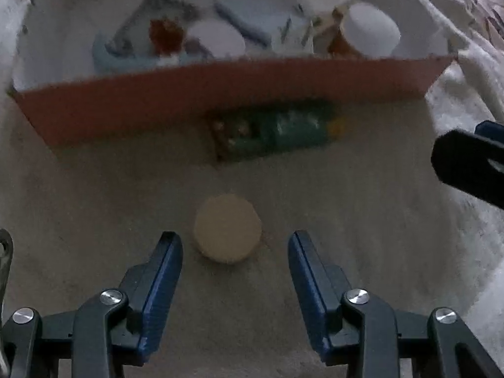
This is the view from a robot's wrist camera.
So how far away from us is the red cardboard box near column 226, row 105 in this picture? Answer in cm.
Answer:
Somewhere near 15.5 centimetres.
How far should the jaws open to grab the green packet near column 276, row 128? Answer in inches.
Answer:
Something like 1.1 inches.
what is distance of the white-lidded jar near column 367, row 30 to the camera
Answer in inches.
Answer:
It's about 6.8 inches away.
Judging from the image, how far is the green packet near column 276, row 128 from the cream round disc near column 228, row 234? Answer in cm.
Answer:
About 6.3 centimetres apart.
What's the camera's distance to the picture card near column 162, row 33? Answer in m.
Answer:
0.166 metres.
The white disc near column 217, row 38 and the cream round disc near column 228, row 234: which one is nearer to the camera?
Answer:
Closer: the cream round disc
